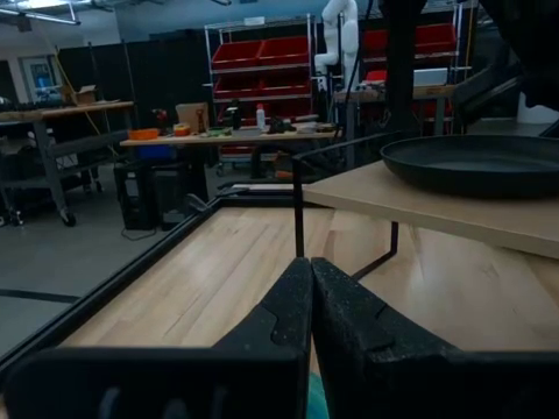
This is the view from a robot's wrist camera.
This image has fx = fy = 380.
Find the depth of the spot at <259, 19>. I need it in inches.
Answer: Close to 161.6 in.
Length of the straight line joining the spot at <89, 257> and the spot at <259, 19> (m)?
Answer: About 3.001 m, straight-line.
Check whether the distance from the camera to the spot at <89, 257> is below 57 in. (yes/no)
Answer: no
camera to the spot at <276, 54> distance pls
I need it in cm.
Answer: Roughly 372.1 cm.
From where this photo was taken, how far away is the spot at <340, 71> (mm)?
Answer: Looks like 2489 mm.
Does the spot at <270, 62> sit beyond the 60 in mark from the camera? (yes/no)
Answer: yes
